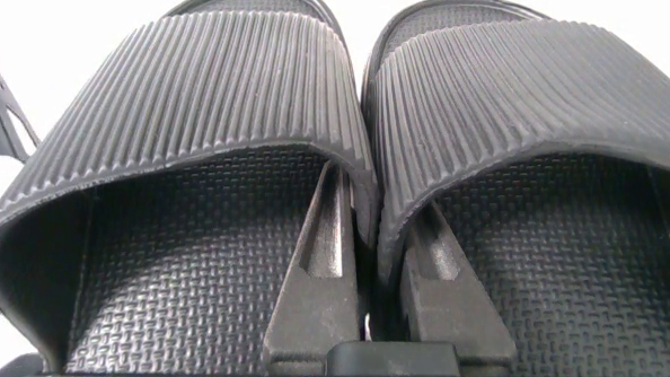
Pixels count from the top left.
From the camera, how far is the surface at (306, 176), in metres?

0.116

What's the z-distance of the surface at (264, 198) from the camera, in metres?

0.109

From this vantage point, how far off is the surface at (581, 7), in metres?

0.256

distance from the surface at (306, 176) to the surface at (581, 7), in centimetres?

26.5

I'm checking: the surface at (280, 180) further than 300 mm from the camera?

nope

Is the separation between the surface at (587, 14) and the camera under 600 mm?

yep

